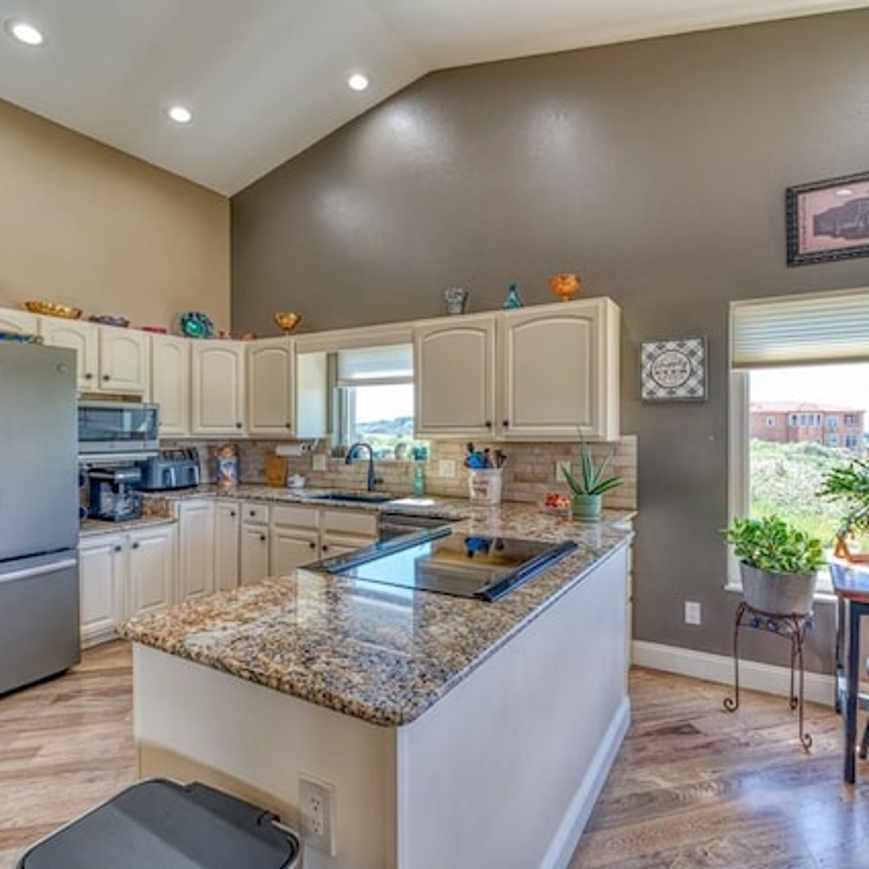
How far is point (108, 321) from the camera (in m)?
3.76
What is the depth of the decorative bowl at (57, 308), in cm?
345.5
